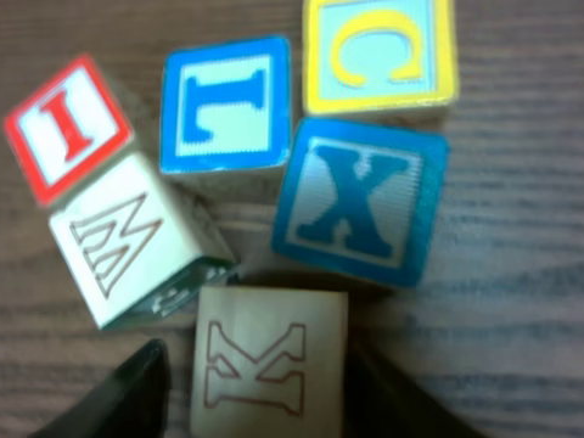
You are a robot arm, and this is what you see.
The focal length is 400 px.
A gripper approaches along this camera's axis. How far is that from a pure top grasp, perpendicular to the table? 14°
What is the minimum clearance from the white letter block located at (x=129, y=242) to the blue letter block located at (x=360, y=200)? 15 millimeters
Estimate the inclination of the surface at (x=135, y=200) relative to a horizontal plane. 1°
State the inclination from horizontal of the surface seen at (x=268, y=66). 2°
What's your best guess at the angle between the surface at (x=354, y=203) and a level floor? 1°
